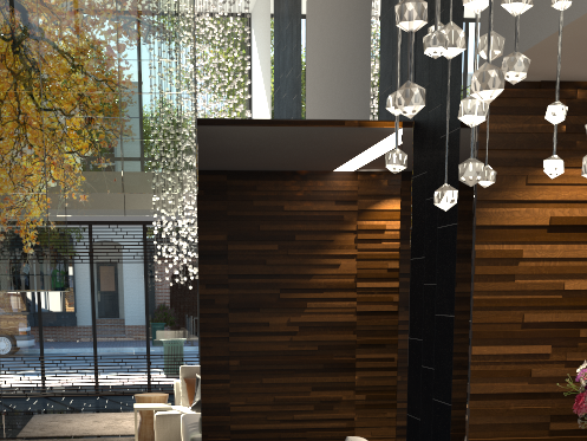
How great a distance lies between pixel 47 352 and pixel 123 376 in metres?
0.55

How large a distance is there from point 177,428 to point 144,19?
268 cm

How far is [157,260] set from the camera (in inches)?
288

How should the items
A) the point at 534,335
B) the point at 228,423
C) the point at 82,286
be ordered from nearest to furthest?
1. the point at 534,335
2. the point at 82,286
3. the point at 228,423

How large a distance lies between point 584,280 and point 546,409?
0.79 metres

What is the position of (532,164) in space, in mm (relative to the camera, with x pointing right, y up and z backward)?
(1381, 295, -6301)

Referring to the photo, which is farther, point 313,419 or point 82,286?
point 313,419

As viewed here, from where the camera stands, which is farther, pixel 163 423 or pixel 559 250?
pixel 163 423

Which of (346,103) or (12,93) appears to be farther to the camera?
(346,103)

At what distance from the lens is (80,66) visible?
640 centimetres

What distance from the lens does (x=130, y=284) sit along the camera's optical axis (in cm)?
726

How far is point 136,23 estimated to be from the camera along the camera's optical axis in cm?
647

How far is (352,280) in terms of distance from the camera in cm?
1050

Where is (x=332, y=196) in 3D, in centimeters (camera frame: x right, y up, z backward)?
(38, 21, -1049)

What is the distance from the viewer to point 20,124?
6.32 meters

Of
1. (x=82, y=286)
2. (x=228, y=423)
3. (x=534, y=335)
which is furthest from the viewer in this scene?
(x=228, y=423)

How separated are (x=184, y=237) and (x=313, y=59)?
1.48m

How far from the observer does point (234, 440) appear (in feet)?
33.5

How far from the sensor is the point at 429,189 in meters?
7.19

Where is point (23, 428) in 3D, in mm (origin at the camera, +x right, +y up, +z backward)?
(-1919, -1421, -7073)

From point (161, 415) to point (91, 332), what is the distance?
0.76 m

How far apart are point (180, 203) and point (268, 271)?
310 cm

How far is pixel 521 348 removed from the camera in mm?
6220
